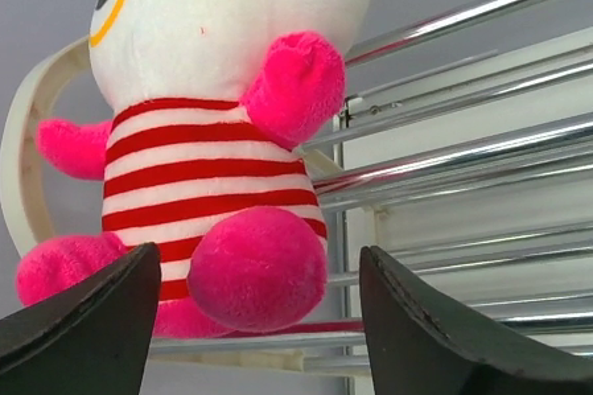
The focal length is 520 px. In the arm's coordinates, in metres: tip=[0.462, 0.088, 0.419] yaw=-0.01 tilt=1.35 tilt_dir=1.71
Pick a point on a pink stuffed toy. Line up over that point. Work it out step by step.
Pink stuffed toy: pixel (222, 71)
Going straight down, the gripper lands at: (261, 255)
Gap right in the picture ~ -0.011 m
Gap up in the picture ~ 0.063 m
Picture right, in the arm's axes = (cos(yaw), sin(yaw)) = (cos(-0.01), sin(-0.01)) = (1.000, -0.010)
Picture up, in the arm's axes = (-sin(yaw), cos(yaw)) = (0.010, 1.000)
Move = gap right * picture right + gap up * picture up = -0.011 * (1.000, -0.010) + 0.063 * (0.010, 1.000) = (-0.010, 0.063) m
New position = tip + move = (0.462, 0.088) + (-0.010, 0.063) = (0.452, 0.151) m
Length of the move = sqrt((-0.010)**2 + 0.063**2) = 0.064 m
Already lined up (within 0.02 m)? 0.064 >= 0.02, so no
